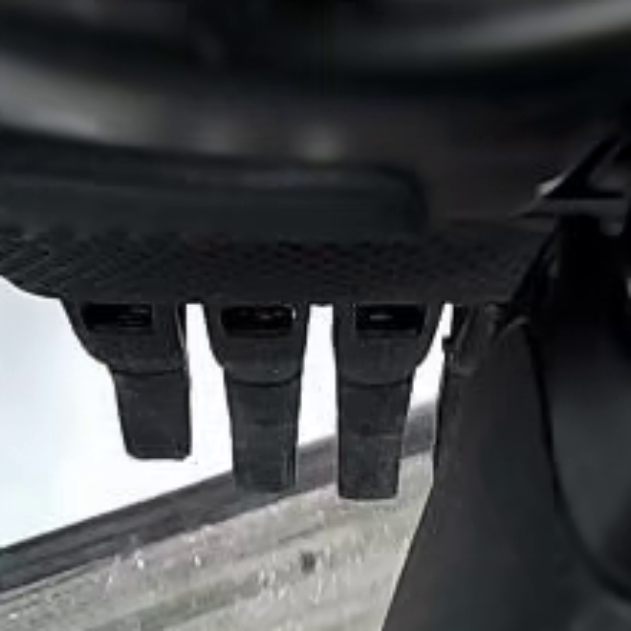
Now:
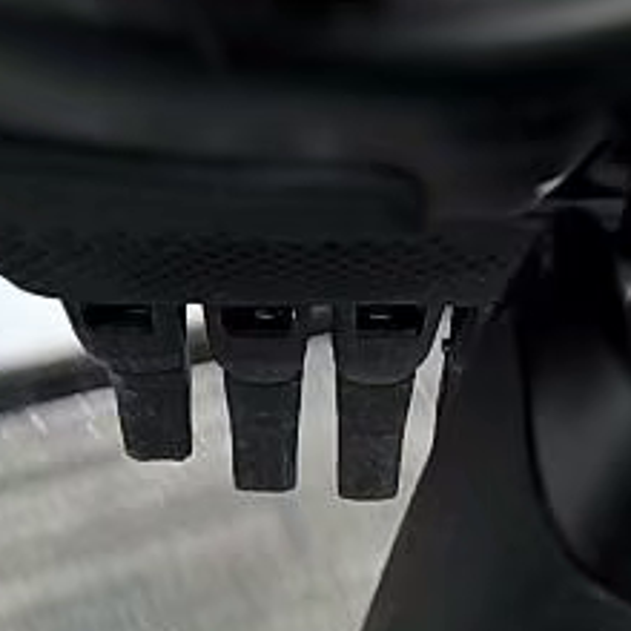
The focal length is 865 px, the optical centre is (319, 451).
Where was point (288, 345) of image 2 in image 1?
on the gripper
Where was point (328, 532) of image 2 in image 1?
out of view
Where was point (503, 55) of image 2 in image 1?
on the gripper
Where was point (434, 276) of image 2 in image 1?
on the gripper
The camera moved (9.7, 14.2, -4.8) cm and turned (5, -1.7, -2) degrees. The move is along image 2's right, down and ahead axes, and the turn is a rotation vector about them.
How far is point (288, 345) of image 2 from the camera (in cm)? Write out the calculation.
Same point in image 1: it moves with the camera, so can't triangulate
Depth by eye ≈ 12.9 cm
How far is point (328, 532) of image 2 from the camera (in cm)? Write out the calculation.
Same point in image 1: out of view, so can't triangulate
Depth by eye ≈ 60.2 cm
